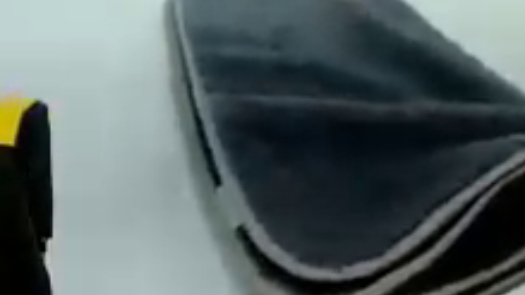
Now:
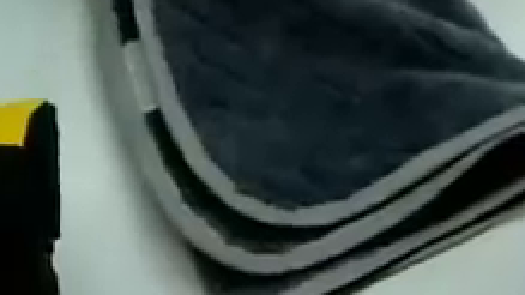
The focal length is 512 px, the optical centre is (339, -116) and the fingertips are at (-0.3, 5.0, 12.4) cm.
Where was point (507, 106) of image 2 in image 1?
[515, 151]
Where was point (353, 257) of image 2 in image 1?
out of view
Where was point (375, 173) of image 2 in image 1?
[406, 230]
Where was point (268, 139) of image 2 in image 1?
[320, 223]
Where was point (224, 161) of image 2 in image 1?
[286, 245]
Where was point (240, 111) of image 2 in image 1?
[297, 210]
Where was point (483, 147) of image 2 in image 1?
[493, 188]
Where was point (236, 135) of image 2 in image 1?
[294, 226]
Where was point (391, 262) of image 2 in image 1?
out of view
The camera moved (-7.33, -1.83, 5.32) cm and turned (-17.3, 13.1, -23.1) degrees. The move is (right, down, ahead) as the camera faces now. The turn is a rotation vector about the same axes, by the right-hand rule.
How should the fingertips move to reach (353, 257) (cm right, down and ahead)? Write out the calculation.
Match in image 1: out of view, so can't triangulate
Estimated depth ≈ 13.1 cm
Right of the camera ≈ 0.4 cm
Down from the camera ≈ 11.9 cm
From the fingertips = (right, down, depth) - fingertips = (0.4, 11.9, 13.1) - (-0.3, 5.0, 12.4) = (0.7, 6.9, 0.7) cm
If I closed now, would that point be between the fingertips? no
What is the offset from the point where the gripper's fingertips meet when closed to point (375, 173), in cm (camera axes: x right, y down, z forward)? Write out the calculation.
Match in image 1: (406, 230)
Lens distortion: too large to triangulate
Estimated depth ≈ 14.4 cm
Right of the camera ≈ 1.1 cm
Down from the camera ≈ 9.2 cm
From the fingertips = (right, down, depth) - fingertips = (1.1, 9.2, 14.4) - (-0.3, 5.0, 12.4) = (1.4, 4.2, 2.0) cm
If I closed now, would that point be between the fingertips? no
